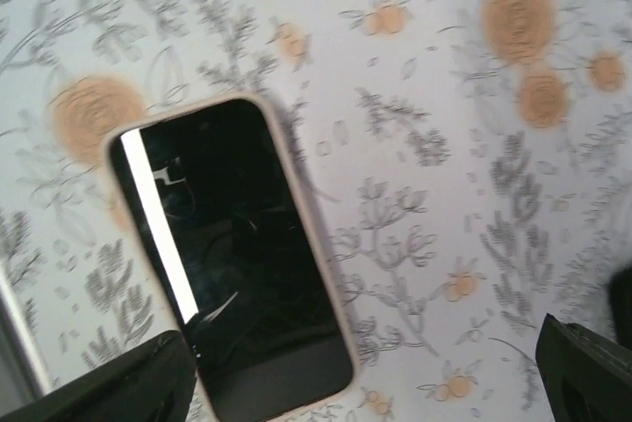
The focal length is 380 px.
Q: Tell me how far the end effector's fingertips are from the beige phone case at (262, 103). In cm, please.
A: 12.4
